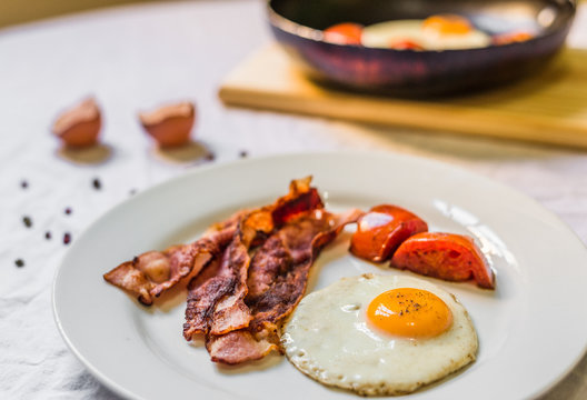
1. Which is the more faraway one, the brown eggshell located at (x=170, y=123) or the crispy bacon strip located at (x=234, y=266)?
brown eggshell
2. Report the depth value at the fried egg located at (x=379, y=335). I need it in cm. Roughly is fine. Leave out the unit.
49
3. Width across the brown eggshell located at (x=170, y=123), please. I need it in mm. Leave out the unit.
39
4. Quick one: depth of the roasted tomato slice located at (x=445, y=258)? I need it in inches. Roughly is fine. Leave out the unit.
21
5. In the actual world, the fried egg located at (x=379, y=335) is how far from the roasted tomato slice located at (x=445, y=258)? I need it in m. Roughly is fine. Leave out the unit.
0.07
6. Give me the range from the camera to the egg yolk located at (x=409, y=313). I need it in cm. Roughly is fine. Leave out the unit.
48
